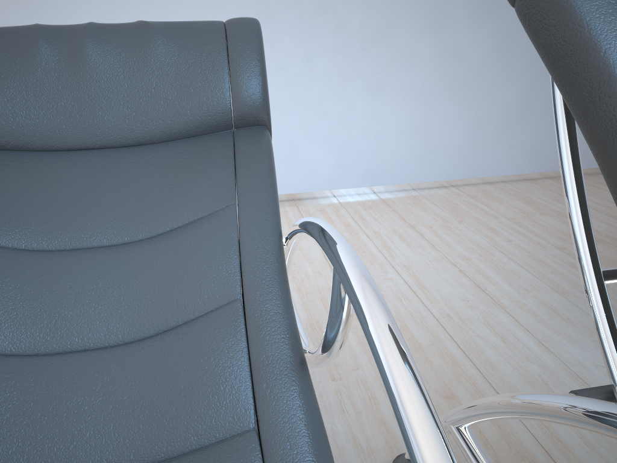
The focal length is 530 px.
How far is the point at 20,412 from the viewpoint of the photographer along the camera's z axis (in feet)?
2.46

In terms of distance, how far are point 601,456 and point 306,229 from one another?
92 centimetres

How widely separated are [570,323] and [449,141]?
1.71 metres

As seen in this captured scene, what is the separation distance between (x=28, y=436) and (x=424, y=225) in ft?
7.18

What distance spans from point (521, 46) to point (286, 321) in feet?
9.46

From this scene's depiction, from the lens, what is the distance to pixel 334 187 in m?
3.19

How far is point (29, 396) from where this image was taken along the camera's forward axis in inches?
30.2

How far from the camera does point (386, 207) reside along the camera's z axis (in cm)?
296

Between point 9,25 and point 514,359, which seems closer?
point 514,359

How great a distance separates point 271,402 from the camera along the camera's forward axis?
0.74m

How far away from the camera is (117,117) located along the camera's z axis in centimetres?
110

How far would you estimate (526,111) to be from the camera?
3248 mm

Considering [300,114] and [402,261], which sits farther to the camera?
[300,114]

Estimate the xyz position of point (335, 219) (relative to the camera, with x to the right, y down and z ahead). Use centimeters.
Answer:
(14, -6, 281)

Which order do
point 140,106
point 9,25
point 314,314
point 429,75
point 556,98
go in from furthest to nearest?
point 429,75
point 9,25
point 314,314
point 140,106
point 556,98

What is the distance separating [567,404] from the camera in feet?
1.84

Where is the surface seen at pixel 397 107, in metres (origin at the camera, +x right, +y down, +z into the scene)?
(0.51, -0.72, 3.09)

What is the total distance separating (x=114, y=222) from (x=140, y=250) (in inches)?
3.5

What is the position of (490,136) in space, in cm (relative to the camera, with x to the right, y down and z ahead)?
(111, -58, 326)

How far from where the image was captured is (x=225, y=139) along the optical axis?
112cm

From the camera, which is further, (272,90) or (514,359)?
(272,90)

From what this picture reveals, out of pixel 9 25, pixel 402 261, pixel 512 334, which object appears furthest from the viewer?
pixel 9 25

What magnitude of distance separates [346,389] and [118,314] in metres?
0.78
